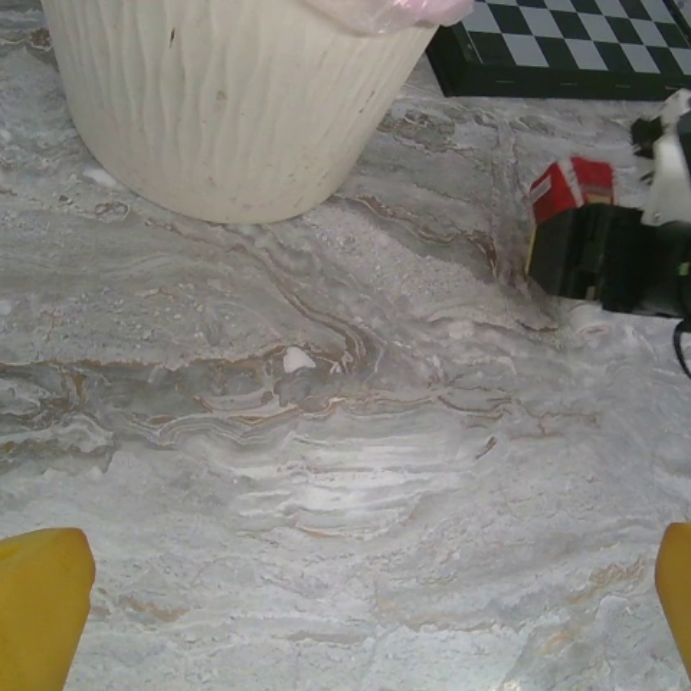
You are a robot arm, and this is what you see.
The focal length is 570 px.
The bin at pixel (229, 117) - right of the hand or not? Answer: No
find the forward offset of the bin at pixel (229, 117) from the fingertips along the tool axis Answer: Roughly 25.2 centimetres
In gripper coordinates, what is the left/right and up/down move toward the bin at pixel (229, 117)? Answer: Left: 7.6 centimetres and up: 5.3 centimetres
